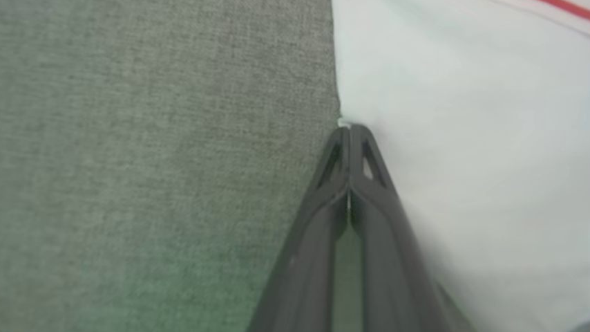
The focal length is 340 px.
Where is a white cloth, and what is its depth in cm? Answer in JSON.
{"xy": [573, 157], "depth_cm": 9.8}
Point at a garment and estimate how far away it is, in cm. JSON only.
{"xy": [561, 84], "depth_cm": 10.2}
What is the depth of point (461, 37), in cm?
10.3
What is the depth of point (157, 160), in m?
0.09
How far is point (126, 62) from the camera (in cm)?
9.6
